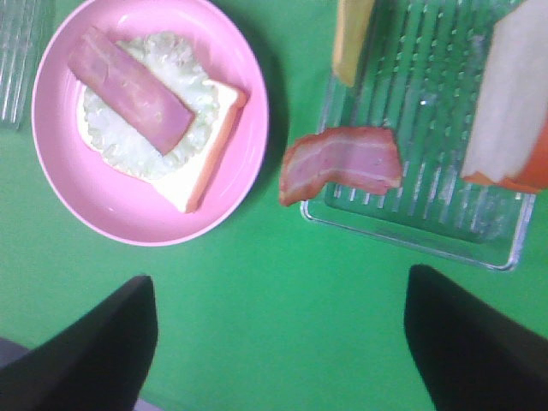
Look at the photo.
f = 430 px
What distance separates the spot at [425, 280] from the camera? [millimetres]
It's roughly 108 mm from the lens.
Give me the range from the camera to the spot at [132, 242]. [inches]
Depth: 13.4 in.
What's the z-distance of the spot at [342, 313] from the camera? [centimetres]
Roughly 33.2 cm.
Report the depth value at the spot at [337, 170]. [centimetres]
About 32.1 cm.
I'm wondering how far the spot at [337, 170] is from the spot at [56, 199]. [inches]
About 10.3 in apart.
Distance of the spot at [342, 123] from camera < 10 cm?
No.
